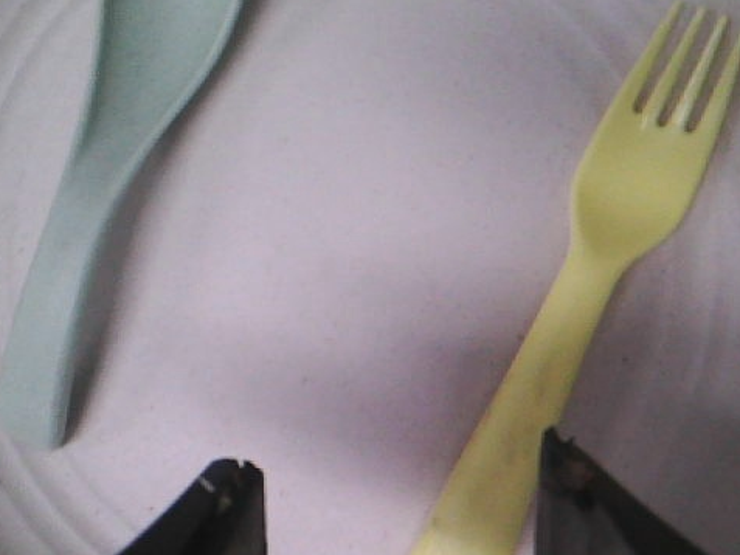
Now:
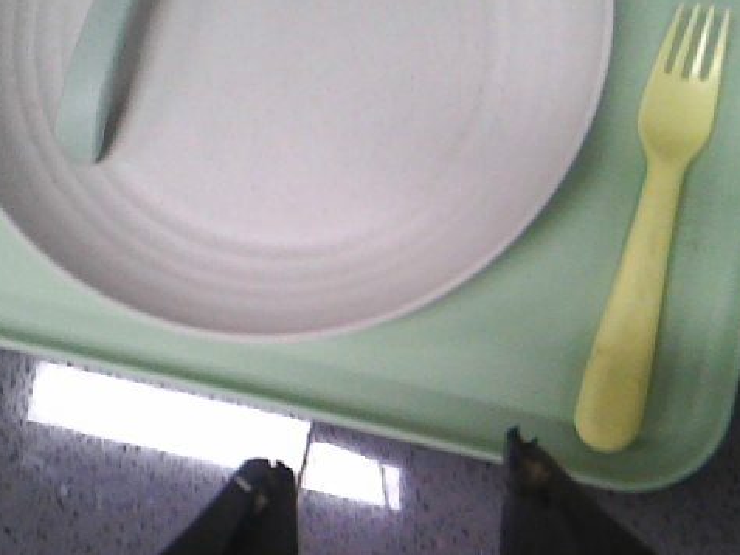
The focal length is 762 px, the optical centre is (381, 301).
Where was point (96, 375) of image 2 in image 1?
out of view
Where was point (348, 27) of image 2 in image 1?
[429, 257]
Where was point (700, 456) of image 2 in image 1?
out of view
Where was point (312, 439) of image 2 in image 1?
out of view
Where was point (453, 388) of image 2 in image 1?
out of view
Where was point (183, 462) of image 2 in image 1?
out of view
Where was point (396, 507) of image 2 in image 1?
out of view
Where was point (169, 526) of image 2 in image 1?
out of view
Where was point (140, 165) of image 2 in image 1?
[122, 447]
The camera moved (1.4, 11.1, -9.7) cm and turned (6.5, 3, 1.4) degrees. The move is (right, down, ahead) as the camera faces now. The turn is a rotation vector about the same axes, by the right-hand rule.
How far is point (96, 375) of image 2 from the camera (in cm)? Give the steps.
Same point in image 1: out of view, so can't triangulate
Depth ≈ 28.6 cm
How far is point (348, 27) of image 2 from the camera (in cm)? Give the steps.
Same point in image 1: (429, 257)
Lens distortion: small
Corrected for the turn = (429, 257) rotated by (-6.5, -3, -1.4) degrees = (389, 343)
Parallax in y = 343 − 27 = 316 px
Pixels from centre = 343 − 301 = 42 px
Depth = (focal length × move down − pixels from centre × move ahead) / parallax = (762 × 11.1 − 42 × (-9.7)) / 316 = (8458.2 − (-407.4)) / 316 = 8865.6 / 316 = 28.1 cm
